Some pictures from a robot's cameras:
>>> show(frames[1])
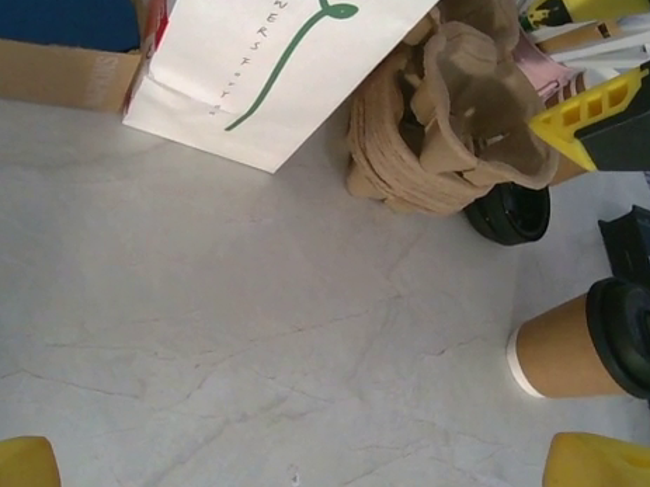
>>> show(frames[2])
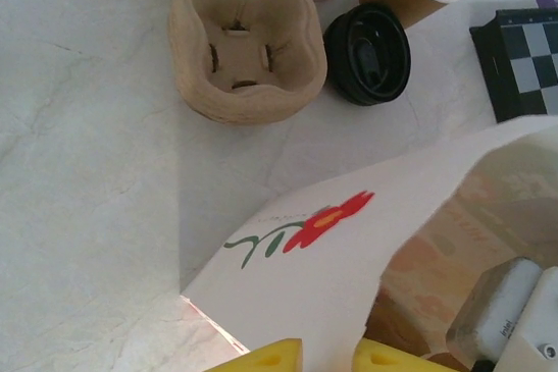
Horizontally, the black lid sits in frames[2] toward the right.
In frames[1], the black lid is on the right.
